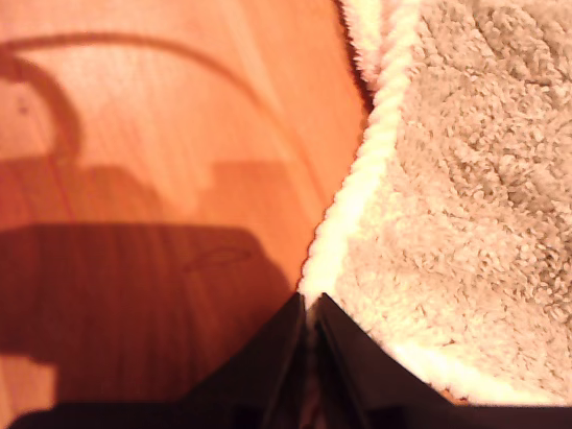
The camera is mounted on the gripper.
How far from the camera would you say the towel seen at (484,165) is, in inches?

5.5 inches.

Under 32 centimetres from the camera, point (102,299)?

Yes.

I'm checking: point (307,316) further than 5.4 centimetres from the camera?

Yes.

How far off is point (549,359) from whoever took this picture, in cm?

13.5 centimetres.

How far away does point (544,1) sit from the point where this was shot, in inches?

5.3 inches.

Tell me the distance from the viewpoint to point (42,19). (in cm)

15.3 centimetres.

